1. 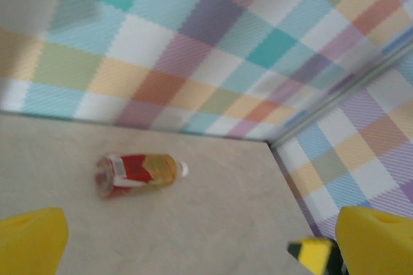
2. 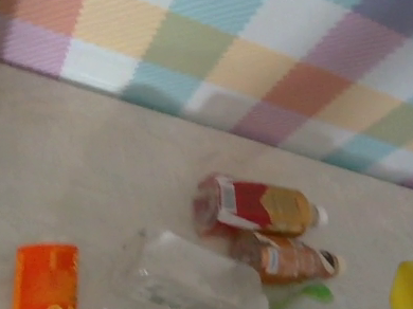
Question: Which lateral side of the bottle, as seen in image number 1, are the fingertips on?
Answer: right

